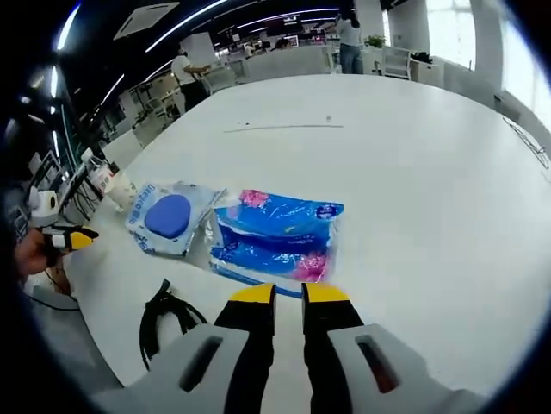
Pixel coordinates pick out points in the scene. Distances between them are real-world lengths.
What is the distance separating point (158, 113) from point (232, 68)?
2.434 metres

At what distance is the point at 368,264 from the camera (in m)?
0.156

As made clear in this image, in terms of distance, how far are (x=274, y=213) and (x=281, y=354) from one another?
15.4 centimetres

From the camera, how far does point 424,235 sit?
0.155 meters

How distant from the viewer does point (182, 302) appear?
0.488 ft

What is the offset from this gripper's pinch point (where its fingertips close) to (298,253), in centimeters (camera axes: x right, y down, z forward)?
(0.3, -0.6, 4.3)

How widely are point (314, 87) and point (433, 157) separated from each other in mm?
489

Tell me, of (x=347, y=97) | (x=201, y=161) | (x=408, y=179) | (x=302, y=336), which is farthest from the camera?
(x=347, y=97)

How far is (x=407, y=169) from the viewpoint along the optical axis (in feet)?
0.731

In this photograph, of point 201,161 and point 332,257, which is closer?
point 332,257

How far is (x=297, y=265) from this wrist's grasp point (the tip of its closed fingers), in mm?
38

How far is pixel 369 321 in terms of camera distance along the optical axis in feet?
0.394

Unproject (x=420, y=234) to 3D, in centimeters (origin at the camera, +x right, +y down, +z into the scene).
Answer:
(15.2, 3.5, 15.8)

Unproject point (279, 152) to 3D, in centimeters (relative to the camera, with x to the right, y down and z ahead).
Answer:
(-0.8, -8.6, 30.6)

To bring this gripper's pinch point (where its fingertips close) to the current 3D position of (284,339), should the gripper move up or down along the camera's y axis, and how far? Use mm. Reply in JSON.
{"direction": "down", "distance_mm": 63}

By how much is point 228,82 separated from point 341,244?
10.767 feet

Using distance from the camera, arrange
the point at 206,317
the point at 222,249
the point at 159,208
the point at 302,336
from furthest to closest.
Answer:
the point at 159,208 → the point at 222,249 → the point at 206,317 → the point at 302,336

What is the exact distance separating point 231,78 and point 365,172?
10.631 feet

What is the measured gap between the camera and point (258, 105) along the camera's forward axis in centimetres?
51.0

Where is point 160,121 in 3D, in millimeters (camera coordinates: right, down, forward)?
(-3247, -2133, 3643)

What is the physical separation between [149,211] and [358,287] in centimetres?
33.4

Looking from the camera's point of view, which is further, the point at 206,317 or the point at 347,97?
the point at 347,97

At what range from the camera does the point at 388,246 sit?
0.162m

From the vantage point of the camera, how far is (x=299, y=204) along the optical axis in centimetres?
21.6

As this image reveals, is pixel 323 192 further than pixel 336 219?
Yes

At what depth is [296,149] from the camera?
30.0 centimetres

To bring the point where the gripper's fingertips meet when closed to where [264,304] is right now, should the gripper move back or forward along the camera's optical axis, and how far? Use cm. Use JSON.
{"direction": "back", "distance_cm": 4.7}
